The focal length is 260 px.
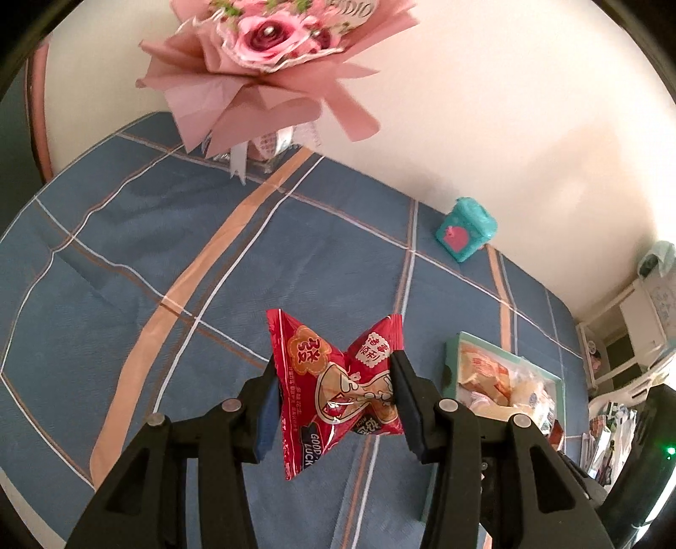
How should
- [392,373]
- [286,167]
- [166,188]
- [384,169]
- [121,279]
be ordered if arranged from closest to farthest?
[392,373] → [121,279] → [166,188] → [286,167] → [384,169]

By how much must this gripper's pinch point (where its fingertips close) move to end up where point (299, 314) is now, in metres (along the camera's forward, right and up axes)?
(0.130, -0.038, 0.011)

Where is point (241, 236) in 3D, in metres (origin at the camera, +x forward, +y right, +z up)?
(0.284, -0.111, 0.063)

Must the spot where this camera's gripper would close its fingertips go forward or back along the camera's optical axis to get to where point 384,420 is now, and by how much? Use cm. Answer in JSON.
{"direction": "back", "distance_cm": 3.1}

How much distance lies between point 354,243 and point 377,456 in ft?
0.84

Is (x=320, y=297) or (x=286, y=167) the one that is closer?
(x=320, y=297)

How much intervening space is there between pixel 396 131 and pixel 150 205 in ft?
1.33

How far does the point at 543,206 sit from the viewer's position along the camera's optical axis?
38.6 cm

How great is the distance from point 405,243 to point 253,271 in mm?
226

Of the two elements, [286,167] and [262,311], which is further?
[286,167]

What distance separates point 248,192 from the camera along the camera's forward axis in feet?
1.07

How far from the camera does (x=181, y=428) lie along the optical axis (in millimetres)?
64

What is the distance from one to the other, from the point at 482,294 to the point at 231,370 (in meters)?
0.38

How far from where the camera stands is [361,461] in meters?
0.20

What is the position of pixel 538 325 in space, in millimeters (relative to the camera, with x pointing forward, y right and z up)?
(412, 413, -72)

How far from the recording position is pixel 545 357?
0.37 meters

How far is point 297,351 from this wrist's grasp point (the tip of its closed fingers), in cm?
3.9

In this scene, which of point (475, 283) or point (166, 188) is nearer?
point (166, 188)

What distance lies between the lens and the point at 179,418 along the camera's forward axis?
0.17 metres

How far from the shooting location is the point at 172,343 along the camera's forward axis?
0.648 feet

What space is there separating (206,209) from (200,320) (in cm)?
15.1

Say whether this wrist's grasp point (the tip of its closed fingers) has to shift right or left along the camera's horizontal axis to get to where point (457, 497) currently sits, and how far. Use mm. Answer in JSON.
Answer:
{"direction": "right", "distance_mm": 27}

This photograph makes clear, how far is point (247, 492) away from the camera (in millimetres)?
155

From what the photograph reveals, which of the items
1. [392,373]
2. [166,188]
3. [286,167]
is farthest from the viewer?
[286,167]

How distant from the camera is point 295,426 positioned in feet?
0.29

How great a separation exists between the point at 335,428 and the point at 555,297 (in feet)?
2.46

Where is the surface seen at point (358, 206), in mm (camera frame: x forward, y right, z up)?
(386, 34, 129)
